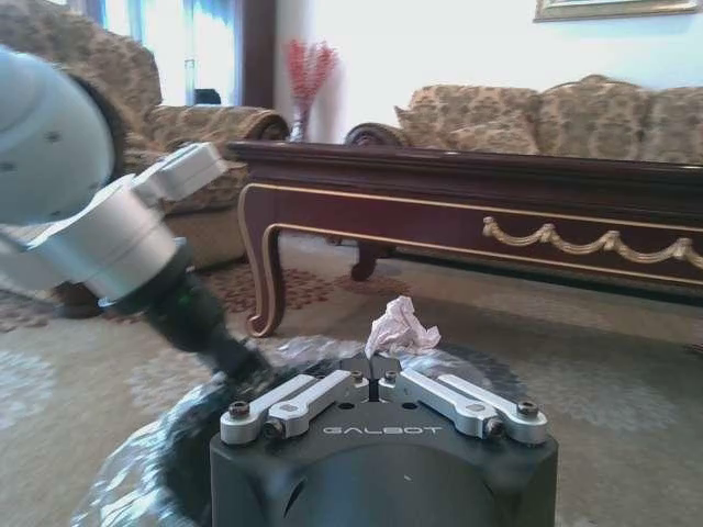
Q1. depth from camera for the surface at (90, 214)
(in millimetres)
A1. The surface at (90, 214) is at a depth of 245 millimetres.

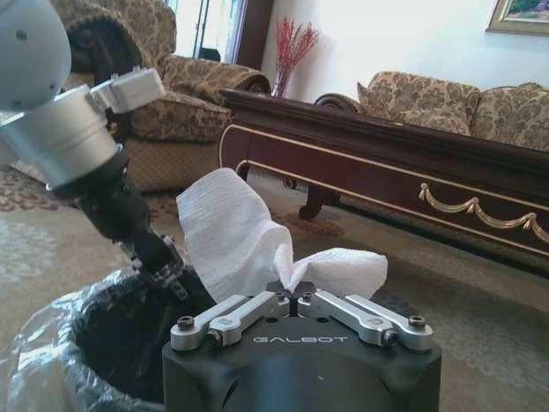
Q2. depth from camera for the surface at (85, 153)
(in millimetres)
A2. The surface at (85, 153) is at a depth of 255 millimetres.

